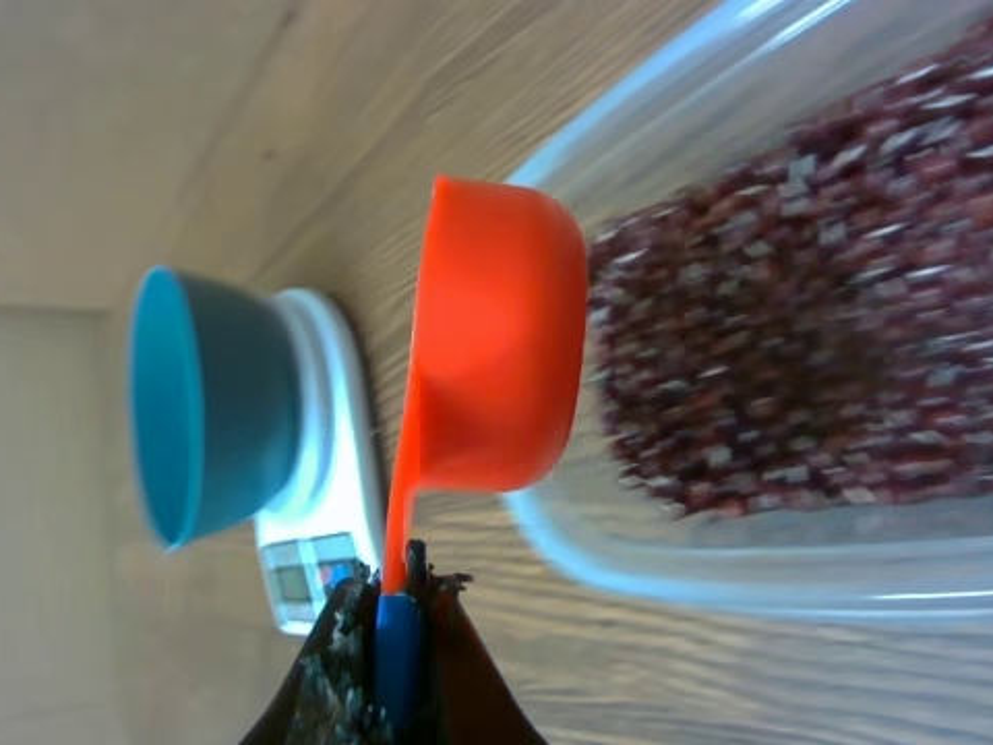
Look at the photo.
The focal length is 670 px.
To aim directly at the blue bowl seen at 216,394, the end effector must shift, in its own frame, down.
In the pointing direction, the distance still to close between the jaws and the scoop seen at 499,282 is 32 mm.
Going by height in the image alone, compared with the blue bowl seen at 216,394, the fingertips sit lower.
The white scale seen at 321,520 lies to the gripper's left.
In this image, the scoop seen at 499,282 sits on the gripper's right.
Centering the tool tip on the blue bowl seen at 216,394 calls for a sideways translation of 101 mm to the left.
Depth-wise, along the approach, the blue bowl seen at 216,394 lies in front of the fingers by 229 mm.
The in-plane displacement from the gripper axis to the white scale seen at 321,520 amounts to 57 mm to the left and 178 mm down.
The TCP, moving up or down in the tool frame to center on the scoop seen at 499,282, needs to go 39 mm up.
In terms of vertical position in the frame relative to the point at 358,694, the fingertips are further up.
